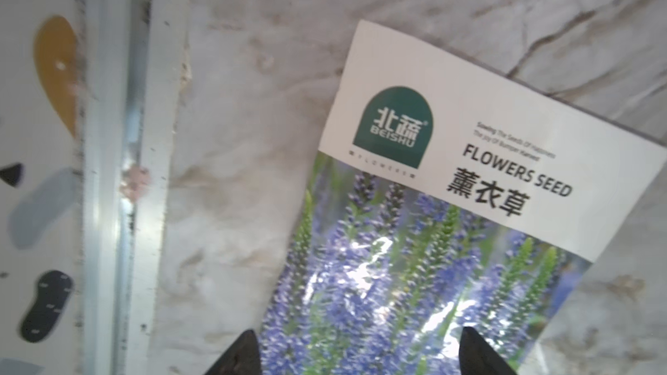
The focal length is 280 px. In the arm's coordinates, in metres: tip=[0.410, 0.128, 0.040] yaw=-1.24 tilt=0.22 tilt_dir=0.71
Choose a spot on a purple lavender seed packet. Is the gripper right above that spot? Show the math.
Purple lavender seed packet: at (420, 248)
Spot straight below the gripper: (366, 295)
Gap right in the image ~ 0.021 m
Gap up in the image ~ 0.020 m
Image right, in the arm's axes = (cos(yaw), sin(yaw)) = (cos(-1.24), sin(-1.24)) = (0.325, -0.946)
Image up, in the arm's axes = (-sin(yaw), cos(yaw)) = (0.946, 0.325)
Move = gap right * image right + gap up * image up = 0.021 * (0.325, -0.946) + 0.020 * (0.946, 0.325) = (0.026, -0.013) m
Goal = tip + move = (0.410, 0.128) + (0.026, -0.013) = (0.436, 0.115) m
Distance to move = sqrt(0.026**2 + (-0.013)**2) = 0.029 m
Lined up (within 0.02 m)? 0.029 >= 0.02, so no
